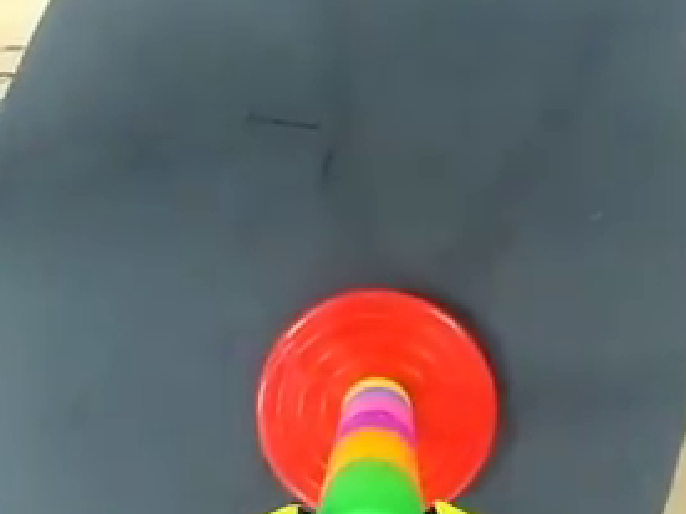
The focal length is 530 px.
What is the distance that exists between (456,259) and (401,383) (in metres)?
0.10

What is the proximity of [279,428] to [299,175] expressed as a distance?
0.622ft

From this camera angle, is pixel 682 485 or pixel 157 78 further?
pixel 682 485

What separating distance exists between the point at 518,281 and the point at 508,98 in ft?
0.49

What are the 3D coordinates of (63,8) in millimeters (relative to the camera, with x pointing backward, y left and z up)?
(-453, 295, 269)

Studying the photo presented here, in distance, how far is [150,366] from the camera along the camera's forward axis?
1.278 feet

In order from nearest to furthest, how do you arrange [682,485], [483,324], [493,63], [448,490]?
[448,490]
[483,324]
[493,63]
[682,485]

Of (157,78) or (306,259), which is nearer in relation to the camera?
(306,259)

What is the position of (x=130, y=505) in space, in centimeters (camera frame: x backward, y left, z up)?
(-37.4, 18.0, -19.8)

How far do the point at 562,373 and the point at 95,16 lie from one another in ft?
1.76

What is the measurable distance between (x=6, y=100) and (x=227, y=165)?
0.889ft

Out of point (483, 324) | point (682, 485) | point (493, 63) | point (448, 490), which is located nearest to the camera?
point (448, 490)

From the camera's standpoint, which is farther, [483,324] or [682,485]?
[682,485]

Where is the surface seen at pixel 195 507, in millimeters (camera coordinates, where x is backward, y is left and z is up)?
(-369, 120, -193)

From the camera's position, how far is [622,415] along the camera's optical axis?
351 mm

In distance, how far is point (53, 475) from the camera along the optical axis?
384 mm

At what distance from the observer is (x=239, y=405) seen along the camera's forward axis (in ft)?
1.24

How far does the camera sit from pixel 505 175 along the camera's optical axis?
389 millimetres

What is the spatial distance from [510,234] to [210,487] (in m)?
0.30

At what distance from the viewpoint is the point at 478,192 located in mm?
389

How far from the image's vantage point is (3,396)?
39.9cm

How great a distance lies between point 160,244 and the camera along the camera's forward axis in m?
0.40

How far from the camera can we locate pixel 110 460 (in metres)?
0.38
